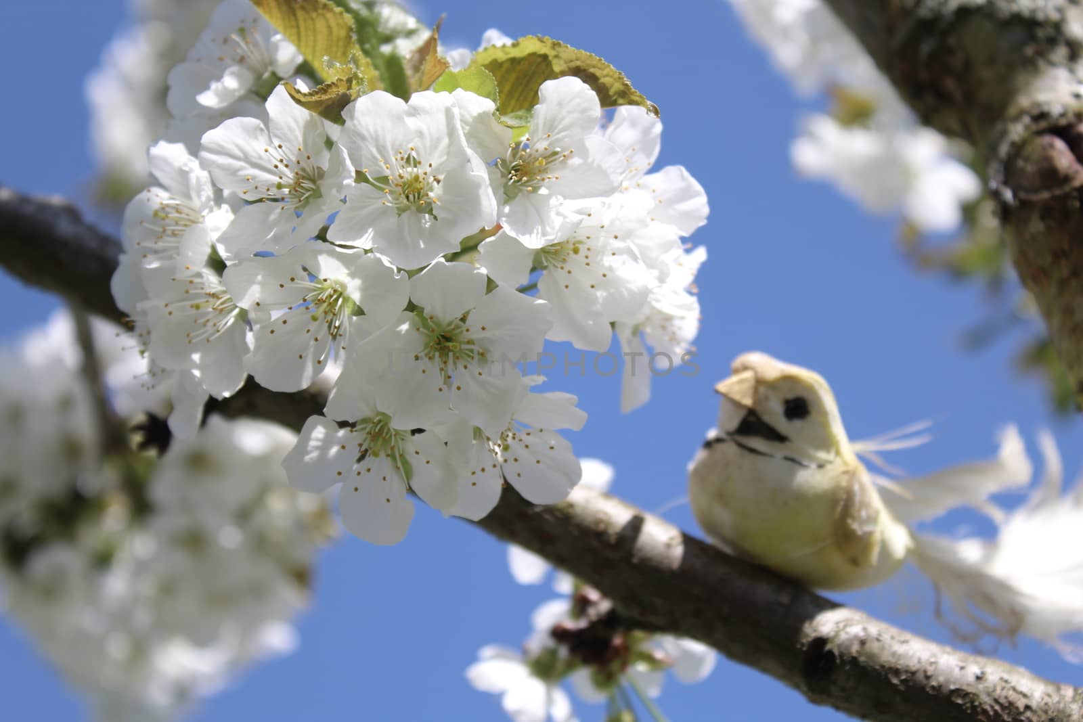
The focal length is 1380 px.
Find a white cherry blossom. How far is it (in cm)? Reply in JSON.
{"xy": [458, 348], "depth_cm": 21.0}
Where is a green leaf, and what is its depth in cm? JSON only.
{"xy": [550, 66], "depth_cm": 22.1}
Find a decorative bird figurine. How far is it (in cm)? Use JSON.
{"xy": [793, 483], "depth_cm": 25.0}
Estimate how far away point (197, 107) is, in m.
0.250
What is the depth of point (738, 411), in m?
0.256
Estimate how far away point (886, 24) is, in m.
0.331
